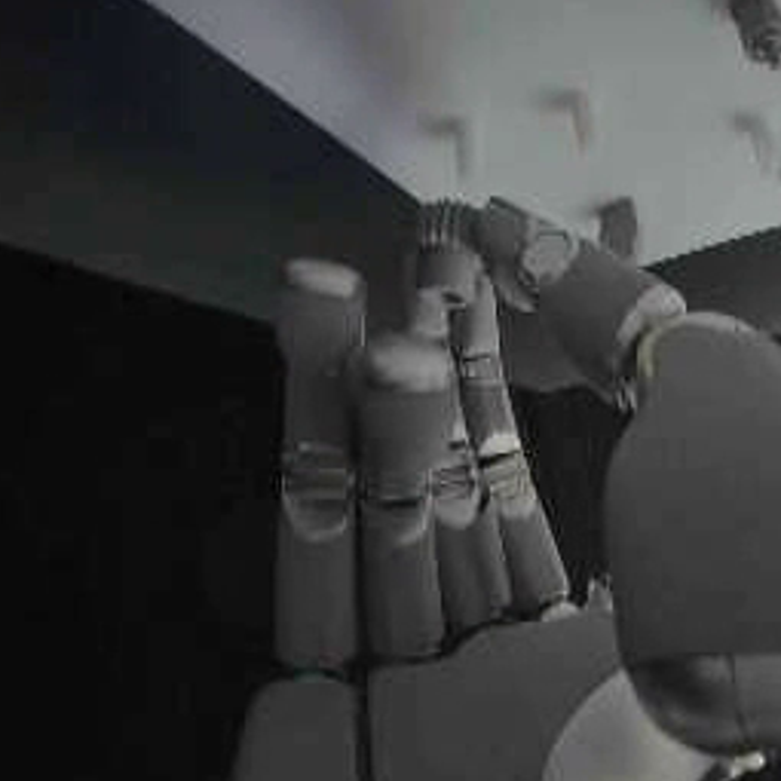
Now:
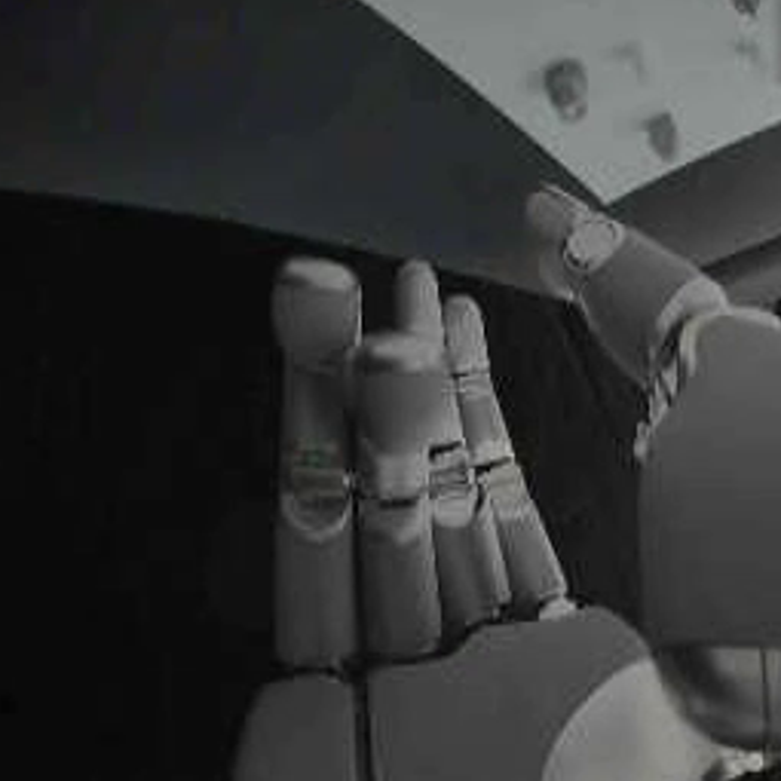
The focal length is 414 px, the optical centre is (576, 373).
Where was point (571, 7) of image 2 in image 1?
[467, 14]
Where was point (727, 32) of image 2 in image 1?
[726, 94]
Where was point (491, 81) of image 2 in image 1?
[354, 126]
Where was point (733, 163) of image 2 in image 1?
[711, 266]
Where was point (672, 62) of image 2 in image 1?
[638, 128]
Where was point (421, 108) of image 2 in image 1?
[264, 157]
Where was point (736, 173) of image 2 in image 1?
[713, 276]
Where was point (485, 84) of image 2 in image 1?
[345, 130]
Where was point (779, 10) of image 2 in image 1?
out of view
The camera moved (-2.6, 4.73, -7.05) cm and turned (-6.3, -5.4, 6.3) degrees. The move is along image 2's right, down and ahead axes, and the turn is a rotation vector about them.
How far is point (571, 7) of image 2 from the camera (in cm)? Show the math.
Match in image 1: (467, 14)
Lens distortion: too large to triangulate
Depth ≈ 15.4 cm
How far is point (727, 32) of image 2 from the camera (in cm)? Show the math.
Match in image 1: (726, 94)
Lens distortion: too large to triangulate
Depth ≈ 18.5 cm
